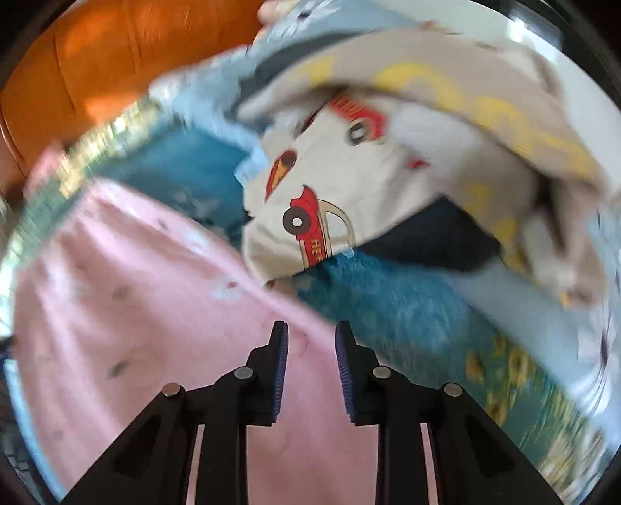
What is the depth value of the surface at [221, 161] (millimeters)? Just the number. 320
What is the depth value of the surface at [235, 390] (millimeters)? Just the number. 68
What is the depth value of the surface at [380, 407] (millimeters)? Just the number. 66
What is the depth value of the surface at [195, 320] (millimeters)? Just the number. 195
What is the depth value of the surface at [478, 373] (millimeters)? Just the number. 171
What is the depth value of the surface at [318, 450] (millimeters)? Just the number. 148
The surface at [114, 284] is how far from the camera (millimeters)? Just the number. 194
